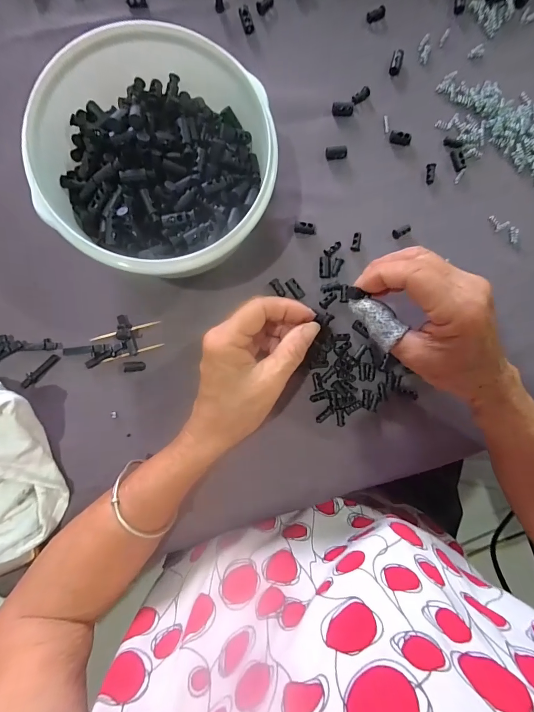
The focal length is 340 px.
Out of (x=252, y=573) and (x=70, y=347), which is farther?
(x=70, y=347)

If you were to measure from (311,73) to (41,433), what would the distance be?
0.389m

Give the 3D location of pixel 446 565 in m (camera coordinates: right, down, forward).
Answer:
(0.137, 0.160, 0.263)

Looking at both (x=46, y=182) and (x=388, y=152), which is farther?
(x=388, y=152)

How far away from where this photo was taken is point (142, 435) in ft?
0.985

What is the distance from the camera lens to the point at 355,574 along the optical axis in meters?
0.233

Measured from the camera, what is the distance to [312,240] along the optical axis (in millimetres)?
312

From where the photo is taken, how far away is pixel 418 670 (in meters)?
0.170

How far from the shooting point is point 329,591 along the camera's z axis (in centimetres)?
22.6

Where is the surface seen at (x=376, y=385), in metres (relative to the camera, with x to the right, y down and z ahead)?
(0.100, 0.027, 0.314)

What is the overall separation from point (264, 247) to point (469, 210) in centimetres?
19.7

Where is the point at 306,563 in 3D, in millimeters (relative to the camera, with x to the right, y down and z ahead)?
(31, 160, 266)

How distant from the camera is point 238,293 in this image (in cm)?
31.1

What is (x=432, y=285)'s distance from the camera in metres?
0.208

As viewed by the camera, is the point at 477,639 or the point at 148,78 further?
the point at 148,78

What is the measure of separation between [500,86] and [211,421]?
1.310 feet

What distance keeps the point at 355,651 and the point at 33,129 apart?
36.5cm

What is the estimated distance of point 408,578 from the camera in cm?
23.2

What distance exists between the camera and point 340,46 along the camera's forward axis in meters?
0.313

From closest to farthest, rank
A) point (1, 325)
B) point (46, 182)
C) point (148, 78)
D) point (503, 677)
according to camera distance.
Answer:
1. point (503, 677)
2. point (46, 182)
3. point (148, 78)
4. point (1, 325)

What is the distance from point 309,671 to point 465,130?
1.416ft

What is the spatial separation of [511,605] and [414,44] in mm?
470

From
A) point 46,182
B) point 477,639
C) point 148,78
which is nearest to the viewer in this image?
point 477,639
